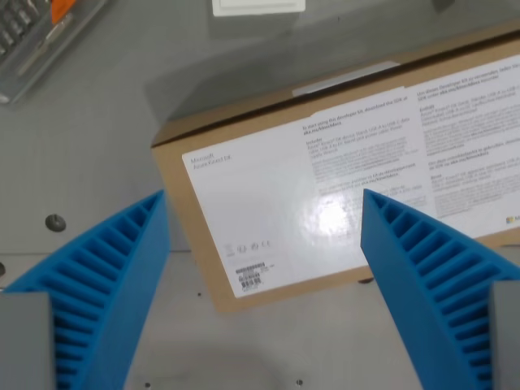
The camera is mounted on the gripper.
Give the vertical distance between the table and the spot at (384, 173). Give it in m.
0.062
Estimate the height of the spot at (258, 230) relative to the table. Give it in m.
0.063
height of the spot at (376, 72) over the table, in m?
0.058
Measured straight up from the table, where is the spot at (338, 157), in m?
0.062
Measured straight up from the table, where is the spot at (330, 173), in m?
0.062
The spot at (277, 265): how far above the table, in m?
0.063
